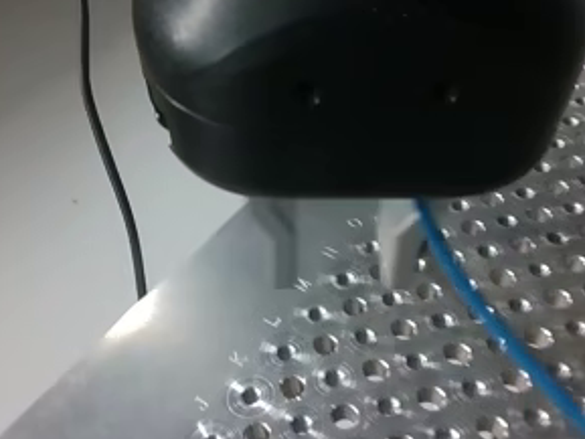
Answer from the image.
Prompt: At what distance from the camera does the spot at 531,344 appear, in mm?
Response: 206 mm

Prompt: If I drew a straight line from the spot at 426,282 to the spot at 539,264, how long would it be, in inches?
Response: 1.7 in

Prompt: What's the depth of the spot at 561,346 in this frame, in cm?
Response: 20.4 cm

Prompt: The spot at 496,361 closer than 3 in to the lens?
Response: No

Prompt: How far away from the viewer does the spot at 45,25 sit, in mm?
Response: 2096 mm

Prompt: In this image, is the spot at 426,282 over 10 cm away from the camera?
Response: Yes

